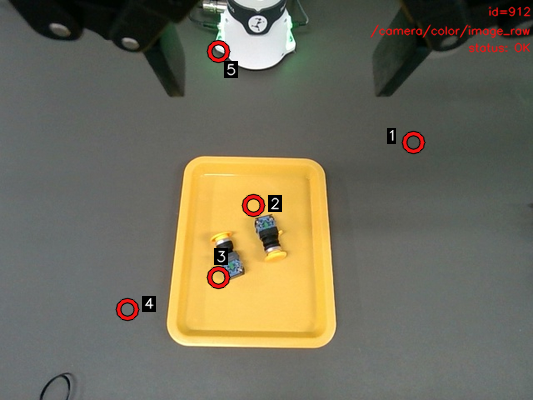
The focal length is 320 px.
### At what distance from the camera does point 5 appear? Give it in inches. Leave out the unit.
30.1

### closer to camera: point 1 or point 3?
point 3

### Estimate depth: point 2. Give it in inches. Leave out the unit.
24.2

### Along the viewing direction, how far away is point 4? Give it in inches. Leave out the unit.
21.1

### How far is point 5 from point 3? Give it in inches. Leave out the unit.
20.8

